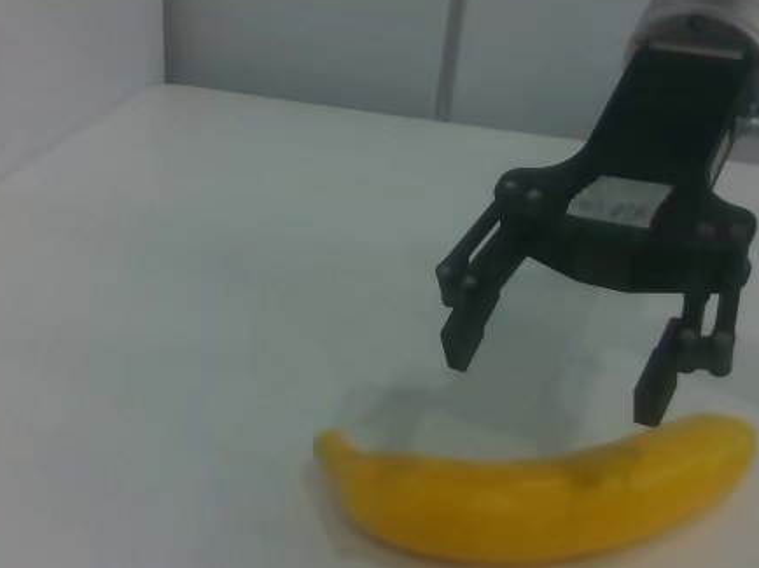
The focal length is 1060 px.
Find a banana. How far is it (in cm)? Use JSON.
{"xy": [541, 504], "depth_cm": 39.5}
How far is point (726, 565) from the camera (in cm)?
40.9
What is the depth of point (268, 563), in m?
0.391
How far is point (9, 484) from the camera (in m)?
0.422
